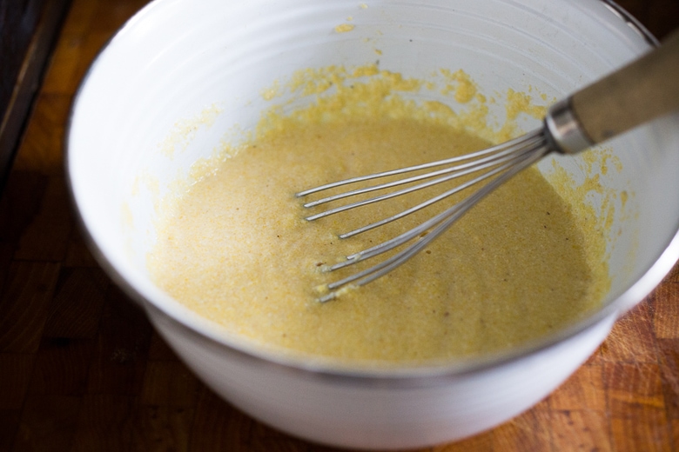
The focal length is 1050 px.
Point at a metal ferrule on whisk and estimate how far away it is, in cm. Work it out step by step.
Pixel: (565, 129)
Edge pixels: (554, 104), (576, 152)
Size in the image = √((576 - 554)² + (152 - 104)²) = 53 px
Actual size ≈ 2.0 cm
Distance from the camera = focal length · actual size / size in the image = 1050 · 2.0 / 53 = 39.6 cm
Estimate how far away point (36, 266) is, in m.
0.479
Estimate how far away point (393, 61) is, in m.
0.525
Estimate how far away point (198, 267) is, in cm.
46.9
